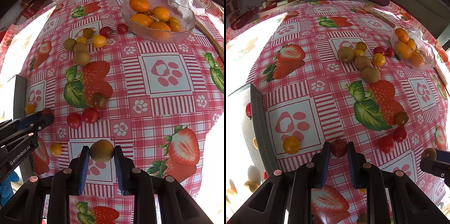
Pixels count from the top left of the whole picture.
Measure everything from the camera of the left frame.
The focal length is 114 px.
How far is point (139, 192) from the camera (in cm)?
5.5
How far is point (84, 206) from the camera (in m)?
0.162
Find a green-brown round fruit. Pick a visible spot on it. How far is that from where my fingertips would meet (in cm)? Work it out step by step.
Where the fingertips would meet: pixel (102, 152), depth ≈ 12.9 cm
Green-brown round fruit: pixel (102, 151), depth ≈ 11.1 cm
Forward = object depth − fingertip depth = 11.1 − 12.9 = -1.8 cm
Right of the fingertips ≈ 0.0 cm
Down from the fingertips ≈ -0.6 cm
Straight-line distance = √(forward² + right² + down²) = √((-1.8)² + 0.0² + (-0.6)²) = 1.9 cm
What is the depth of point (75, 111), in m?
0.174
